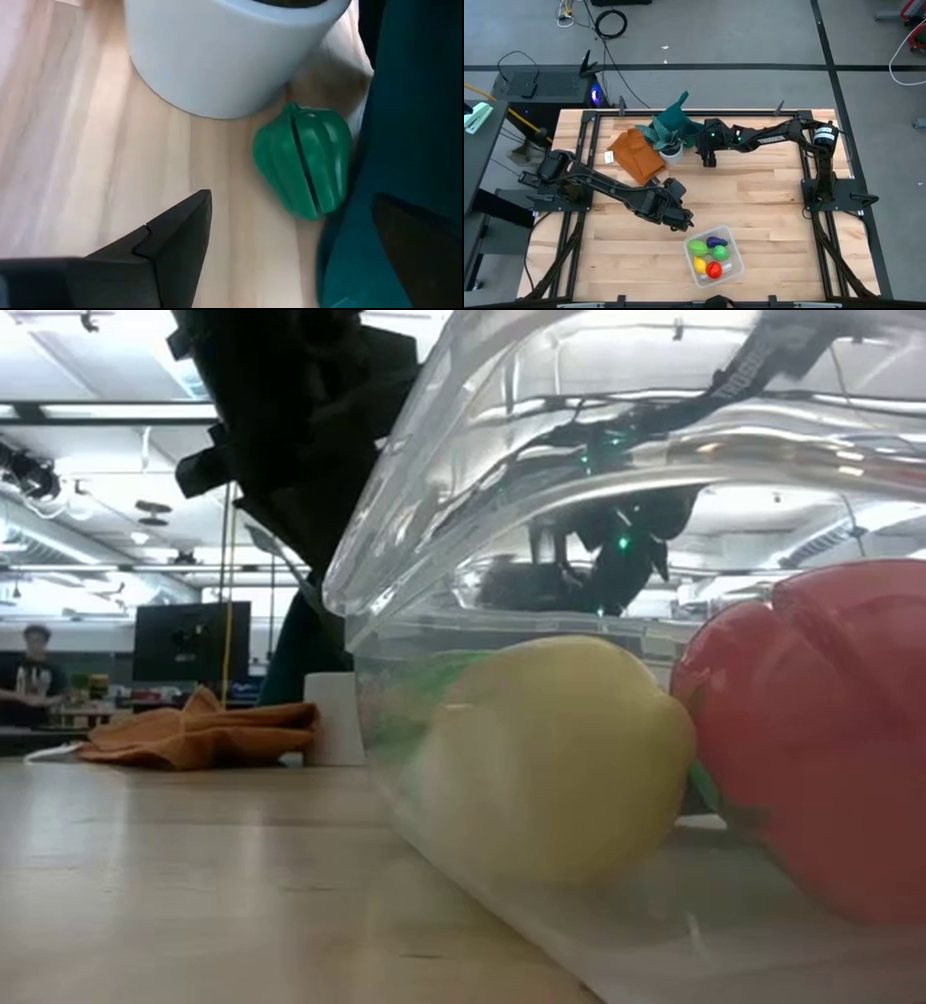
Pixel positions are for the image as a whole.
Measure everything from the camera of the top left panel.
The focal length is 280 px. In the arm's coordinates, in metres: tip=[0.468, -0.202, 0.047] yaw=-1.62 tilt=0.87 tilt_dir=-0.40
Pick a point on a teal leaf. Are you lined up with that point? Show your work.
Teal leaf: at (446, 112)
Spot straight below the gripper: (251, 224)
Error right in the image ≈ 0.040 m
Error up in the image ≈ 0.027 m
Image right, in the arm's axes = (cos(yaw), sin(yaw)) = (cos(-1.62), sin(-1.62)) = (-0.049, -0.999)
Image up, in the arm's axes = (-sin(yaw), cos(yaw)) = (0.999, -0.049)
Move = error right · image right + error up · image up = 0.040 · (-0.049, -0.999) + 0.027 · (0.999, -0.049) = (0.025, -0.041) m
Target = tip + move = (0.468, -0.202) + (0.025, -0.041) = (0.493, -0.243) m
Length of the move = √(0.025² + (-0.041)²) = 0.048 m
Lined up (within 0.02 m)? 0.048 ≥ 0.02, so no
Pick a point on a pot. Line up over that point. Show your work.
Pot: at (228, 51)
Spot straight below the gripper: (251, 224)
Error right in the image ≈ -0.034 m
Error up in the image ≈ 0.052 m
Image right, in the arm's axes = (cos(yaw), sin(yaw)) = (cos(-1.62), sin(-1.62)) = (-0.049, -0.999)
Image up, in the arm's axes = (-sin(yaw), cos(yaw)) = (0.999, -0.049)
Move = error right · image right + error up · image up = -0.034 · (-0.049, -0.999) + 0.052 · (0.999, -0.049) = (0.054, 0.031) m
Target = tip + move = (0.468, -0.202) + (0.054, 0.031) = (0.522, -0.171) m
Length of the move = √(0.054² + 0.031²) = 0.062 m
Lined up to begin with (within 0.02 m)? 0.062 ≥ 0.02, so no
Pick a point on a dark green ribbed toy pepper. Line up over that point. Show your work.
Dark green ribbed toy pepper: at (302, 160)
Spot straight below the gripper: (251, 224)
Error right in the image ≈ 0.010 m
Error up in the image ≈ 0.023 m
Image right, in the arm's axes = (cos(yaw), sin(yaw)) = (cos(-1.62), sin(-1.62)) = (-0.049, -0.999)
Image up, in the arm's axes = (-sin(yaw), cos(yaw)) = (0.999, -0.049)
Move = error right · image right + error up · image up = 0.010 · (-0.049, -0.999) + 0.023 · (0.999, -0.049) = (0.022, -0.011) m
Target = tip + move = (0.468, -0.202) + (0.022, -0.011) = (0.490, -0.213) m
Length of the move = √(0.022² + (-0.011)²) = 0.025 m
Lined up to begin with (within 0.02 m)? 0.025 ≥ 0.02, so no
